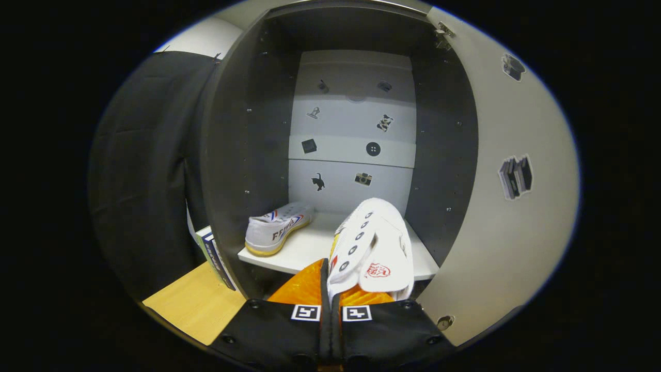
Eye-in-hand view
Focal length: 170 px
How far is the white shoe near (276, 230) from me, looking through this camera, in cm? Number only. 27.0
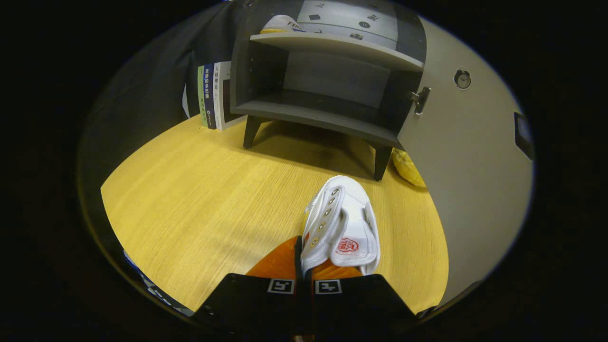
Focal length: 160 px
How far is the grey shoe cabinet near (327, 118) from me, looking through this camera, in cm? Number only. 23.5
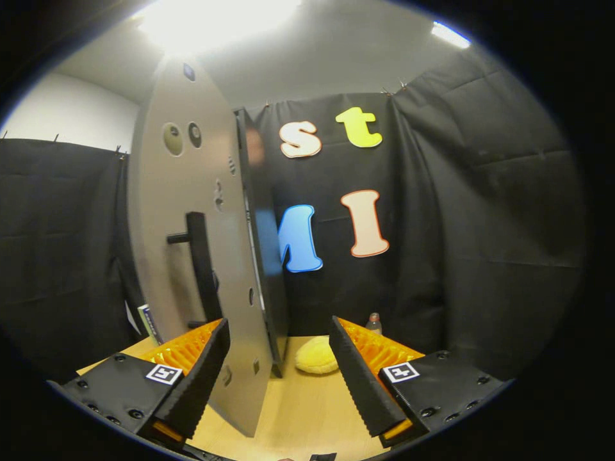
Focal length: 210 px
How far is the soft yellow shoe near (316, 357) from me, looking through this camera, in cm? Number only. 54.5
